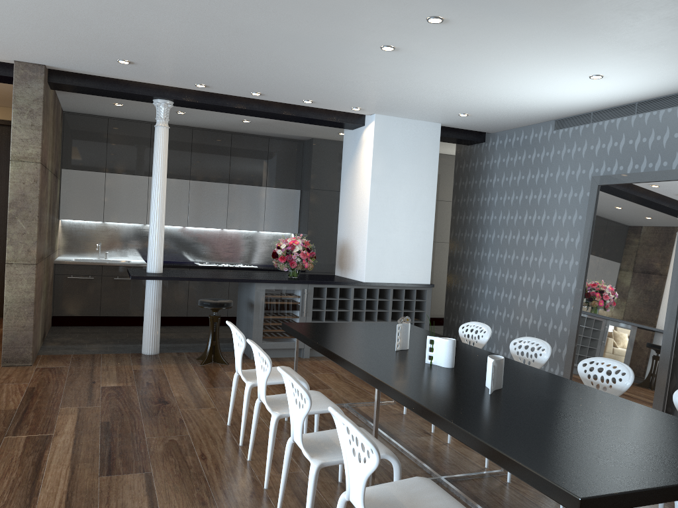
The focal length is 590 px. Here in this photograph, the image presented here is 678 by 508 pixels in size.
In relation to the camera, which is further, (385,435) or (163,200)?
(163,200)

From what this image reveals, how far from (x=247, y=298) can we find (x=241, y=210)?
255 centimetres

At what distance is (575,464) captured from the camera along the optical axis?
2.16 meters

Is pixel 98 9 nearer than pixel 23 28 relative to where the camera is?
Yes

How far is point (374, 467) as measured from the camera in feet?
6.99

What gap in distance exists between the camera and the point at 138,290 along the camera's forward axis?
27.5 ft

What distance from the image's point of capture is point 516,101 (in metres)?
6.08

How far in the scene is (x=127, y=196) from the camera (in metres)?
8.66

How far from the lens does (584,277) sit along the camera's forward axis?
20.2 feet

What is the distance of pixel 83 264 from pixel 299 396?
6.17m

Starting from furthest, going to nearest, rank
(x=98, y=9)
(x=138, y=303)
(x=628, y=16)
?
(x=138, y=303) > (x=98, y=9) > (x=628, y=16)

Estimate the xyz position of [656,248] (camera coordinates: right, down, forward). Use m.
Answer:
(2.93, -0.05, 5.42)

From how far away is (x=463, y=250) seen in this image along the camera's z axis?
846cm

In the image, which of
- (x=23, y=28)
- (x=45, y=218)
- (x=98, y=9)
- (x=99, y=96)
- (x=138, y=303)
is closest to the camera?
(x=98, y=9)

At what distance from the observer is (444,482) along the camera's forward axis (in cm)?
365

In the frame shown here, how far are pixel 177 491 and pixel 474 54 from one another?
148 inches

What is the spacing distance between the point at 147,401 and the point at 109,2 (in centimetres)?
311

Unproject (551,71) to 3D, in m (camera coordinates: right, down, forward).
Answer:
(1.79, -1.54, 4.94)

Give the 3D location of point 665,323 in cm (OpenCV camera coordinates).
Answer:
(290, 62, 521)

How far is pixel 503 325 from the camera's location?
7.54m

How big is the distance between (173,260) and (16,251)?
357cm

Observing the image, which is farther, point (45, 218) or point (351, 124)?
point (351, 124)

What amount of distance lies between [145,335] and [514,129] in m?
5.19
